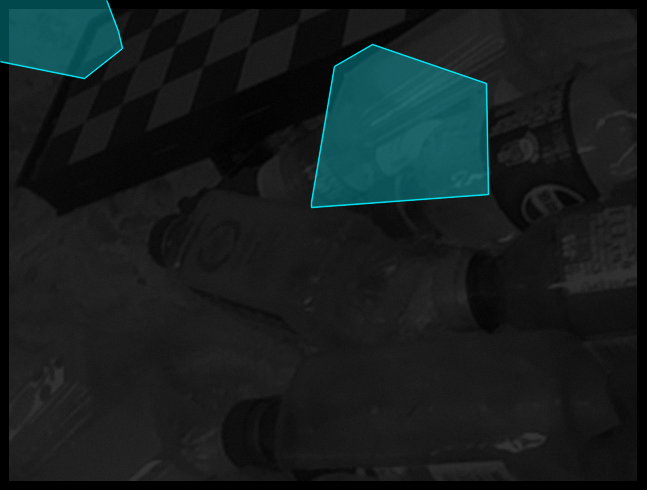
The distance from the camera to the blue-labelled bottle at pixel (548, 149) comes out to 13.3 inches.
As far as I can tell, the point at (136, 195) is 24.7 inches from the camera.
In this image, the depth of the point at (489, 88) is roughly 15.3 inches.
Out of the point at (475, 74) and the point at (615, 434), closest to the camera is the point at (615, 434).
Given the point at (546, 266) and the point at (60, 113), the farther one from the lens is the point at (60, 113).
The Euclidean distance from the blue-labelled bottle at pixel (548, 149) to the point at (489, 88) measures 2.5 inches.
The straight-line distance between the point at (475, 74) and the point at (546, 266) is 4.5 inches.
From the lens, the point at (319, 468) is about 12.9 inches away.
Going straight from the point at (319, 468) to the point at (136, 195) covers 13.6 inches.
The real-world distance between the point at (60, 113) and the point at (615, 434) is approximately 20.7 inches.
